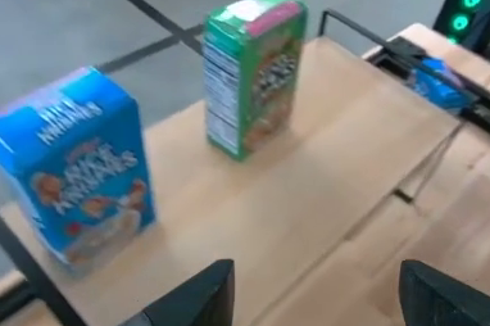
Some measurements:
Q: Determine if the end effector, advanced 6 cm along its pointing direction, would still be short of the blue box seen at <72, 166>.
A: yes
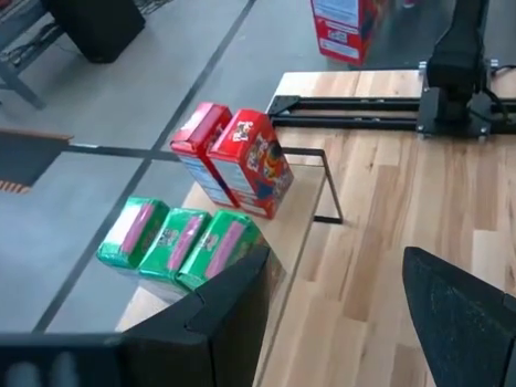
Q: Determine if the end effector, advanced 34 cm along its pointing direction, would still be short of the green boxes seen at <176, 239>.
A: no
